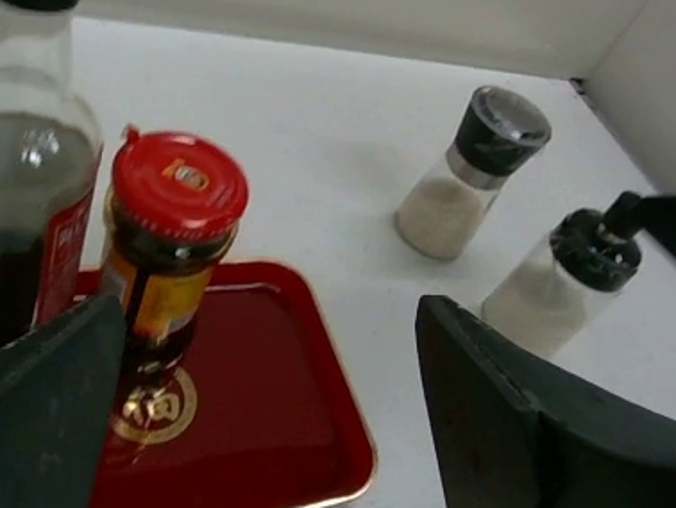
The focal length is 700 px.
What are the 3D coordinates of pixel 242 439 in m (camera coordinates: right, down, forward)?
(-0.055, 0.106, 0.398)

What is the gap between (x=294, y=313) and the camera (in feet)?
1.537

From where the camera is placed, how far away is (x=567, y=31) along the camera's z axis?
84.9 cm

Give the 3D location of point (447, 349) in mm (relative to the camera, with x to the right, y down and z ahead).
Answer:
(19, 16, 123)

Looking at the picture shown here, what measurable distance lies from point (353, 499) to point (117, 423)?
141 millimetres

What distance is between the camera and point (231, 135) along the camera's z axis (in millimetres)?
567

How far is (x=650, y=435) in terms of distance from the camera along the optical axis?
0.077m

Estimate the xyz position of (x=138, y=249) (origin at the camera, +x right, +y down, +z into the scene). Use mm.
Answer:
(-93, -2, 319)

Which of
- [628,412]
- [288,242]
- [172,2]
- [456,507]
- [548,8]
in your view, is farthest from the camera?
[548,8]

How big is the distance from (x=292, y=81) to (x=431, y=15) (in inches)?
8.08

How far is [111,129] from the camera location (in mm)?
519

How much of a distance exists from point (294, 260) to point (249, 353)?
93 mm

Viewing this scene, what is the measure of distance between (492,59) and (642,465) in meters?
0.840

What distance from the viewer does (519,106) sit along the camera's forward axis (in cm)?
50.6

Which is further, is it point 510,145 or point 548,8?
point 548,8

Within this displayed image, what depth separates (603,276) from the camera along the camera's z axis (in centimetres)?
46.7

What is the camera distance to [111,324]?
140mm

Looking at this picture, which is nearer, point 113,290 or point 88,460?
point 88,460

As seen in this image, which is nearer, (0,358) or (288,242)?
(0,358)

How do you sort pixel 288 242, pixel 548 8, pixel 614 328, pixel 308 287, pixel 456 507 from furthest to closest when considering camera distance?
pixel 548 8, pixel 614 328, pixel 288 242, pixel 308 287, pixel 456 507

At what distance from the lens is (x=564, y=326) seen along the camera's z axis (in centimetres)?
50.1

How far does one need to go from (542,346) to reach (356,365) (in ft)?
0.475
